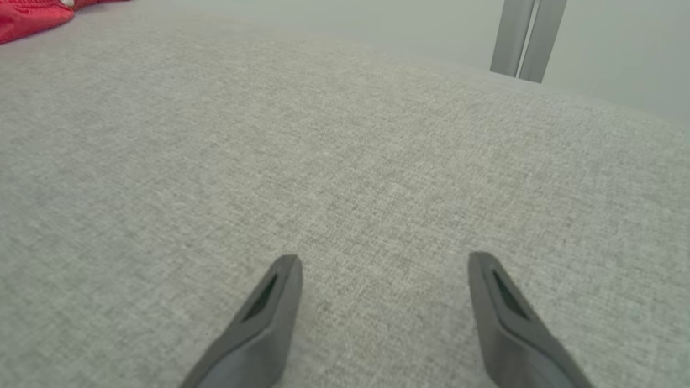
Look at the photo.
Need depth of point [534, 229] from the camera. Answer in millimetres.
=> Looking through the camera, point [534, 229] is about 129mm away.
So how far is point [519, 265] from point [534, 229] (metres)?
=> The actual distance between point [519, 265] and point [534, 229] is close to 0.019m.
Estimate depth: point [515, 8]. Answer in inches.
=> Point [515, 8] has a depth from the camera of 21.3in.
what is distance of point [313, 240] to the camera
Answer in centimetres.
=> The estimated depth of point [313, 240] from the camera is 12.6cm.
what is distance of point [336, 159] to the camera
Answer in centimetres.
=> Point [336, 159] sits 16.3cm from the camera.
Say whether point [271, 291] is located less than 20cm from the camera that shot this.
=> yes
